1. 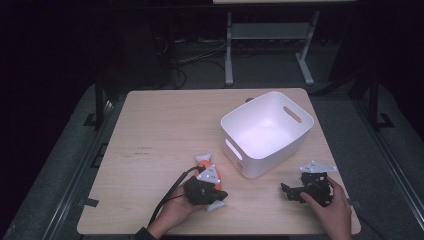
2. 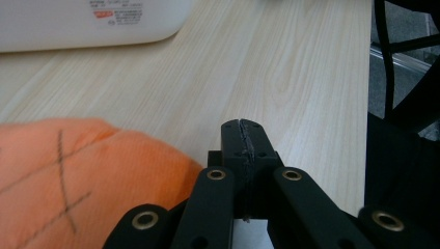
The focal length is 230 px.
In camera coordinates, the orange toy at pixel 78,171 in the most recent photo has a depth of 4 inches.
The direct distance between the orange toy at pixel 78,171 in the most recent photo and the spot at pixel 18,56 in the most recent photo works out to 4 inches.
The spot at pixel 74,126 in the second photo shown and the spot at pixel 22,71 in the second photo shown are 2 inches apart.
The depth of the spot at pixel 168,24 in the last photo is 6 inches.
